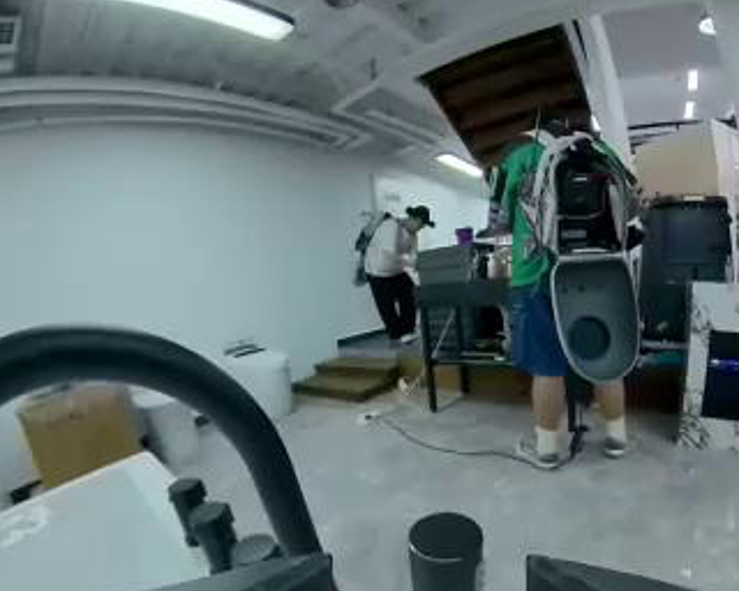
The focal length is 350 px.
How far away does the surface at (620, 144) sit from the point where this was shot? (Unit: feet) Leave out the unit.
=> 7.2
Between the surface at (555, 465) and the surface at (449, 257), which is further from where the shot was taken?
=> surface at (449, 257)
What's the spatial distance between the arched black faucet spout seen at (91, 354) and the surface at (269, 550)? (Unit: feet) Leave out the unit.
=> 0.8
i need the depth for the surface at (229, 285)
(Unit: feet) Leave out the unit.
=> 10.2
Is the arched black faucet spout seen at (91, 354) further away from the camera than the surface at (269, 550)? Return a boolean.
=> false
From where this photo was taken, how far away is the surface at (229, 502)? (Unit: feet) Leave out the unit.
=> 4.8
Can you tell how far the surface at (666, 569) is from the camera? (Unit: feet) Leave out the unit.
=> 2.0
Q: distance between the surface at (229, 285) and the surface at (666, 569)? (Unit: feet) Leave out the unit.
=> 11.2
